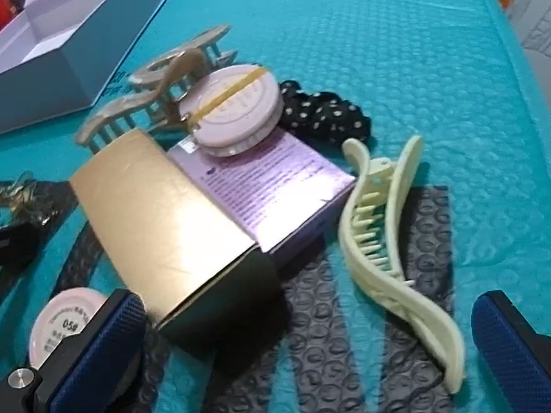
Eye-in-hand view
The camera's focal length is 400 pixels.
- If I'm looking through this camera, how far away is the purple box at pixel 283,192?
A) 10.0 inches
B) 6.4 inches
- B
- Depth to the gold box at pixel 196,271, please.
A) 13.0 inches
B) 21.7 inches
C) 4.6 inches
D) 7.8 inches
- C
- Estimate the round pink compact at pixel 229,126's real width, not how big it looks in the image.
A) 0.9 inches
B) 1.9 inches
- B
